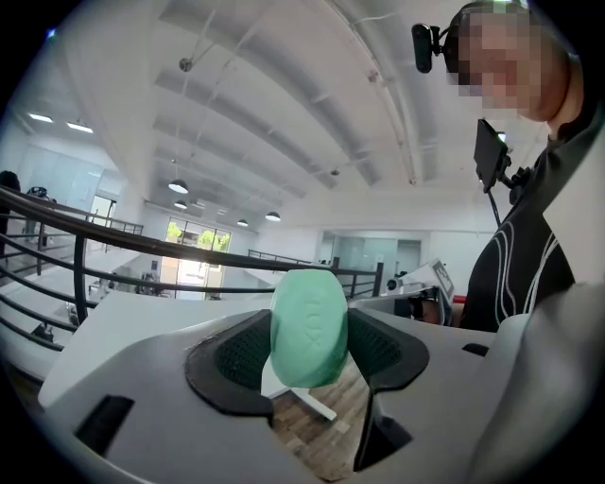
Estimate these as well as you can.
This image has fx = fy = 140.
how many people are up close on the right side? There is one person up close on the right.
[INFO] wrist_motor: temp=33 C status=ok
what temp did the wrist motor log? The wrist motor logged 33 C.
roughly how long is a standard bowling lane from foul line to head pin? About 18 m (60 ft)
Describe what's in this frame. A gripper is holding a green bar of soap in a bright white room with dark railings, and a person wearing a head-mounted camera is at the right.
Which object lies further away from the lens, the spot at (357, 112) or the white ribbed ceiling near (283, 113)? The farther one is the white ribbed ceiling near (283, 113).
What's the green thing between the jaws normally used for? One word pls Washing
